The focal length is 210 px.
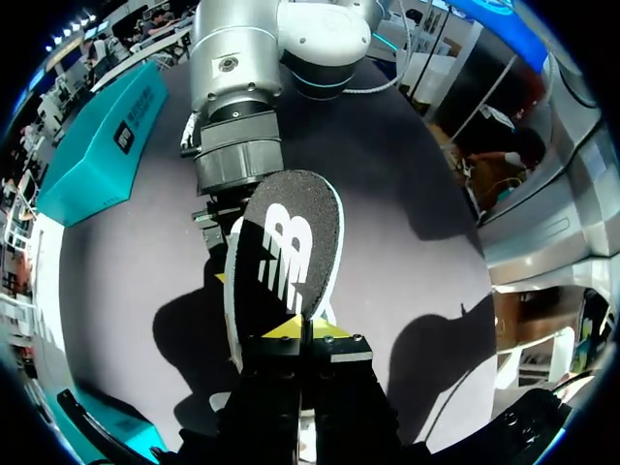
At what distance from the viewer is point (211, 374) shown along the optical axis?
0.205 metres

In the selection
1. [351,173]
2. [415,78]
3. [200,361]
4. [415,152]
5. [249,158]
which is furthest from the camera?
[415,78]

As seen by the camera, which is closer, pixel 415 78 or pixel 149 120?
pixel 149 120

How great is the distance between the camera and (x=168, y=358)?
0.203m

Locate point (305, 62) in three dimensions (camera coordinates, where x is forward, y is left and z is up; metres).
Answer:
(0.173, 0.003, 0.203)

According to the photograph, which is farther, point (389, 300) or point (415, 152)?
point (415, 152)

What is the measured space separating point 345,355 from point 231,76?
207mm

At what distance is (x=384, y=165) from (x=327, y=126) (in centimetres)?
12.7

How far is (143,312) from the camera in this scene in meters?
0.220

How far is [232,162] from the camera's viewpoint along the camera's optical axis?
0.384 ft

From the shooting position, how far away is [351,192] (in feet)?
0.978

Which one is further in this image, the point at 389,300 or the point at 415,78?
the point at 415,78

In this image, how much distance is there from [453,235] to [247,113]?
349 millimetres

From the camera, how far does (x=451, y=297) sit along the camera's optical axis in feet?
0.835

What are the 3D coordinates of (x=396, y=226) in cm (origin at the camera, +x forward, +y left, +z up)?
(28.5, -13.2, 1.7)

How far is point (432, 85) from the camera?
1129 millimetres

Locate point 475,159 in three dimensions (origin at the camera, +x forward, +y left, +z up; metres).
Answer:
(1.314, -1.534, 0.717)

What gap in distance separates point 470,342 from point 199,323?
16.65 inches

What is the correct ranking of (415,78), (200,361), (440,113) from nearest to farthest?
1. (200,361)
2. (415,78)
3. (440,113)

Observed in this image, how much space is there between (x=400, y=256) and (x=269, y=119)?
0.240 meters

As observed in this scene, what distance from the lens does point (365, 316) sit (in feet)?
0.798

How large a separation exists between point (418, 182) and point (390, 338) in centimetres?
25.9

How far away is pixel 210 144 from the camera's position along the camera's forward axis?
147 mm
